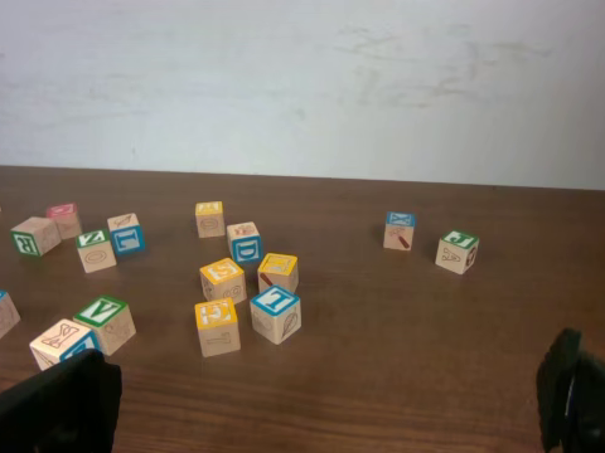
Find the depth of the point at [392, 190]. (in cm) Leave out the unit.
Answer: 59.2
Find the distance between the point at [480, 356] and the camera. (in cm) Leave out the unit.
Answer: 32.0
How much distance separates the camera from the point at [35, 398] (cm)? Leave out the unit.
Answer: 6.9
How far off is the point at [110, 316] from the point at [251, 313] (cm)? Leave out the unit.
Answer: 11.5
Tell me how far into the scene the point at [189, 345] sits, measured from the camera. (in cm) Leave out the unit.
Answer: 33.5
which is deeper the point at [27, 170] or the point at [251, 313]
Answer: point at [27, 170]
Give me the range from the camera to the point at [110, 316]. (in cm) Leave out the unit.
Answer: 32.2
